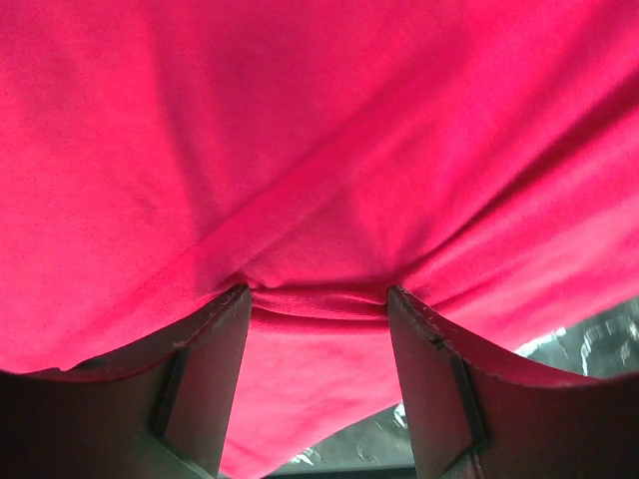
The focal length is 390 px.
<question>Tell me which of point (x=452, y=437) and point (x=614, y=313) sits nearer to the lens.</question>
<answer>Point (x=452, y=437)</answer>
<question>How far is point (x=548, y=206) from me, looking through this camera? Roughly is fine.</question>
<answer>0.13 meters</answer>
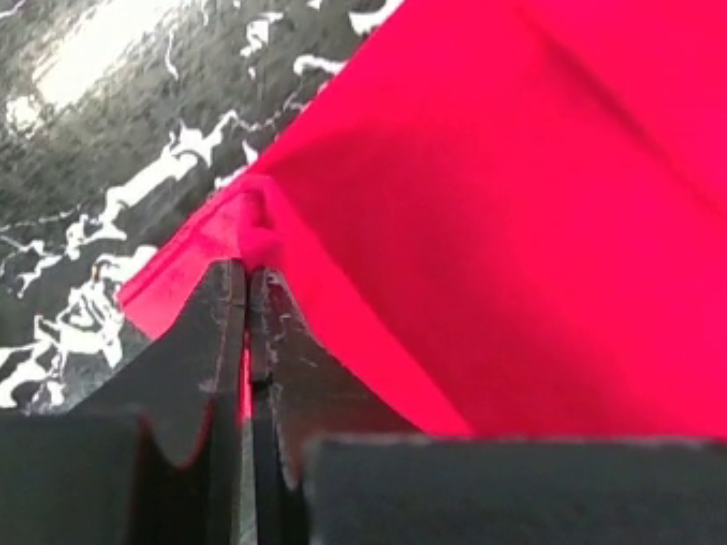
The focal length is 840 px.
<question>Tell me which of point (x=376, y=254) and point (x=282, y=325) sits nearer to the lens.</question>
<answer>Point (x=282, y=325)</answer>
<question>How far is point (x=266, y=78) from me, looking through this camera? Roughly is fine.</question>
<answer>0.21 meters</answer>
